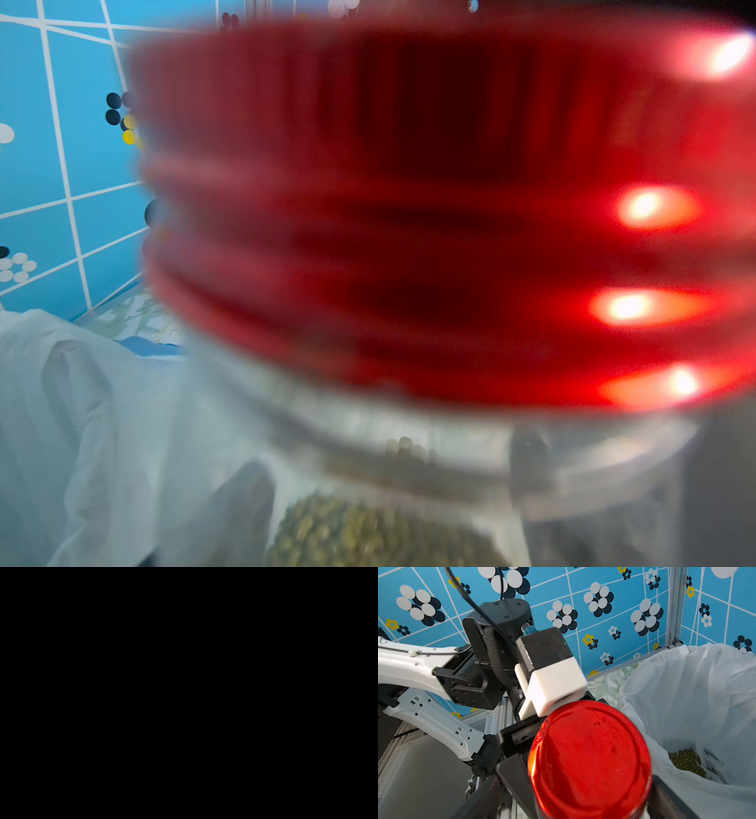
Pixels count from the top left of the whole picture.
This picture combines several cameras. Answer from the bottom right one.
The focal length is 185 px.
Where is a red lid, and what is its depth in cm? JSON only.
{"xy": [591, 770], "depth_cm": 8.0}
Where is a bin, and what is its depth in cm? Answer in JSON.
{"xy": [723, 705], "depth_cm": 34.6}
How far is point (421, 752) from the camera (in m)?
0.691
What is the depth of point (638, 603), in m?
0.676
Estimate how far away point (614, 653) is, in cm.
77.6
